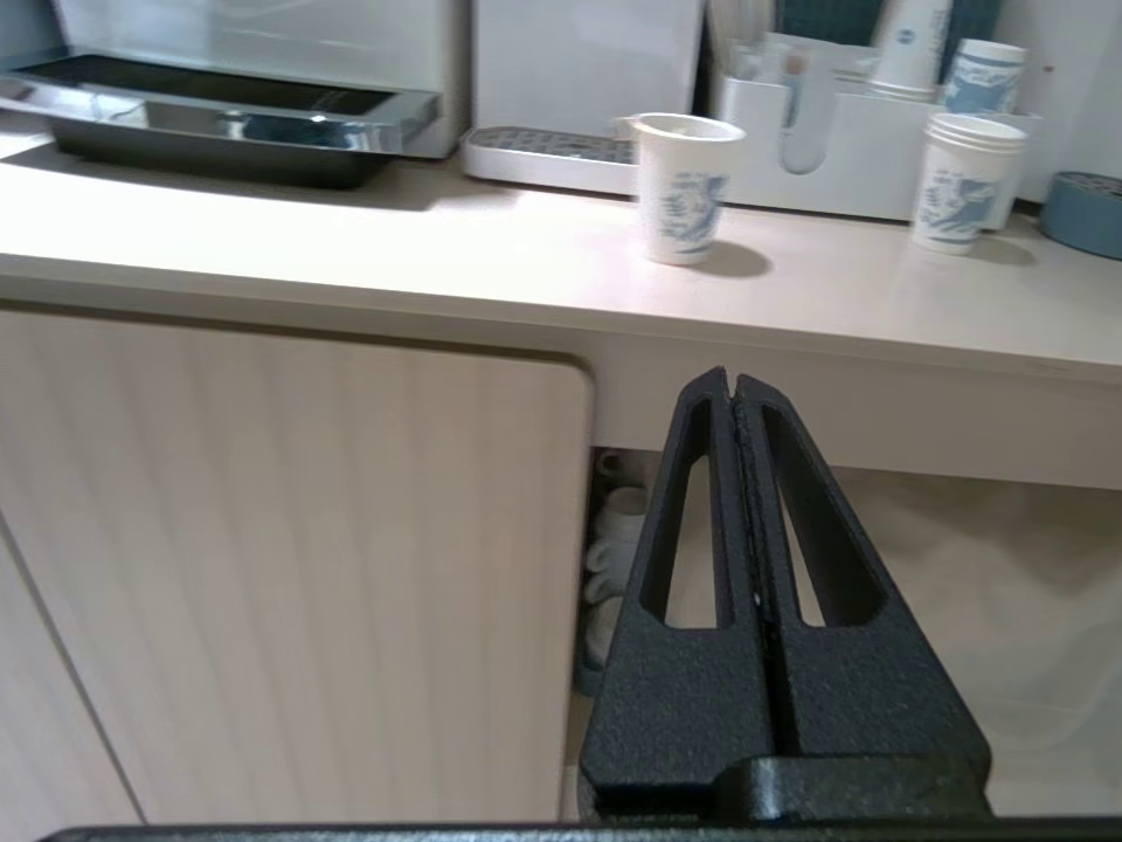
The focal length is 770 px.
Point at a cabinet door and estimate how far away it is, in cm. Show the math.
Position in the image: (267, 551)
Edge pixels: (25, 560), (571, 605)
Size in pixels = sqrt((571 - 25)^2 + (605 - 560)^2) = 548 px
Real size ≈ 40.3 cm
Depth = focal length * real size / size in pixels = 770 * 40.3 / 548 = 56.6 cm
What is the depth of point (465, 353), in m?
0.48
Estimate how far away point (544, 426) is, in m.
0.51
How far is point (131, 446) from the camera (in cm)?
50.4
